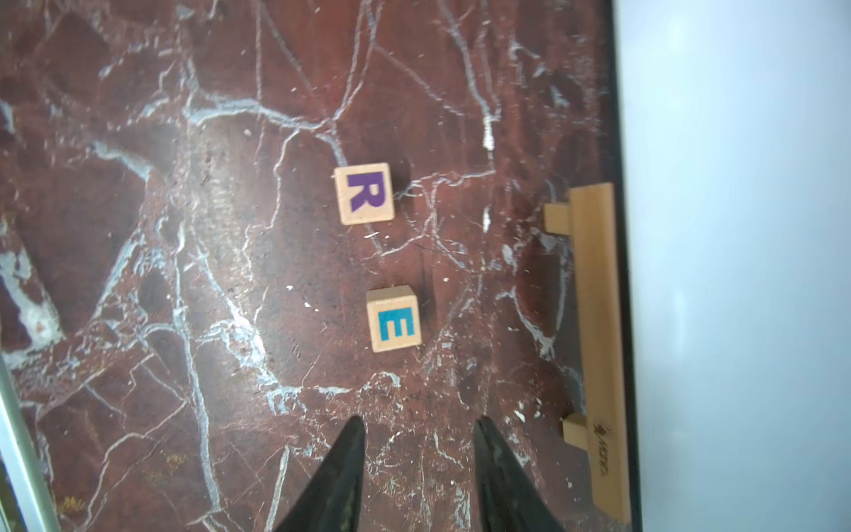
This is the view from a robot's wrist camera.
<question>remaining TCP advance to the wooden stand located at (599,345)? [inches] Roughly is fine.</question>
<answer>The forward offset of the wooden stand located at (599,345) from the gripper's fingertips along the approach axis is 3 inches.</answer>
<question>Give the horizontal offset in the image from the fingertips to the wooden stand located at (599,345). [inches] Roughly is fine.</question>
<answer>To line the gripper up with the wooden stand located at (599,345), it needs to move 4 inches right.</answer>
